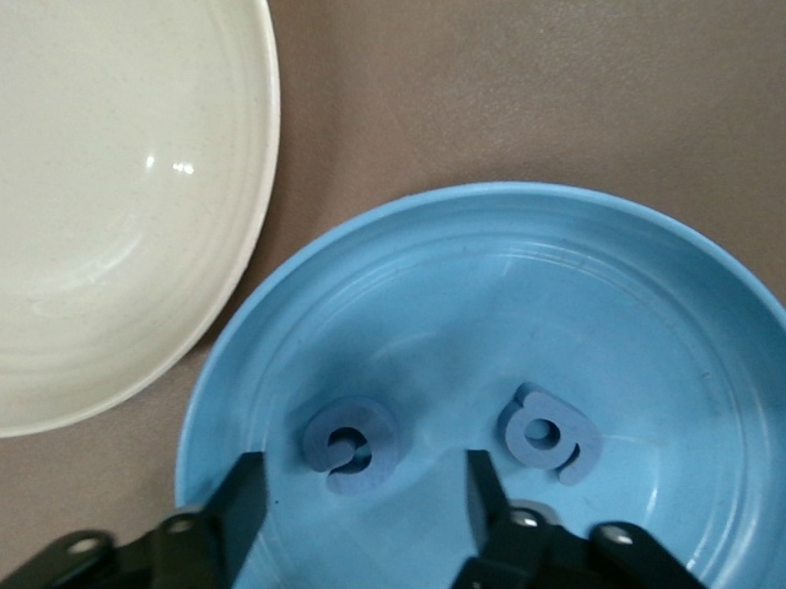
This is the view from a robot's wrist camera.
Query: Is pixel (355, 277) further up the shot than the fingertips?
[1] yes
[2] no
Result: [1] yes
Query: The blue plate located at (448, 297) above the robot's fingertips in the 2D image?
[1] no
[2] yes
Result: [2] yes
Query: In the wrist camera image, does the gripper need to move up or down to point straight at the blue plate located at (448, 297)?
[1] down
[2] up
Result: [2] up
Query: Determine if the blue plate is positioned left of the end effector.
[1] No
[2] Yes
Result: [1] No
